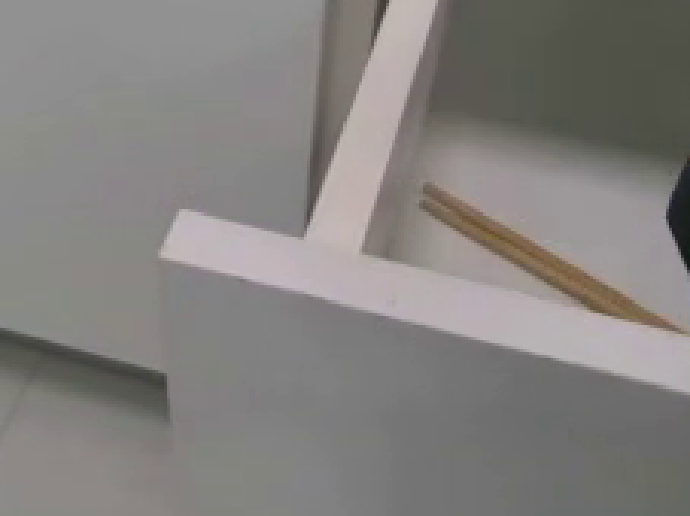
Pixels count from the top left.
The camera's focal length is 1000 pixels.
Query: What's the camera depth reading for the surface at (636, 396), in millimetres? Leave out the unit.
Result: 247
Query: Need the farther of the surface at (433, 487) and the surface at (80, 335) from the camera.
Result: surface at (80, 335)
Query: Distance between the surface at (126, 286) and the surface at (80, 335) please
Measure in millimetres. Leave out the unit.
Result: 83
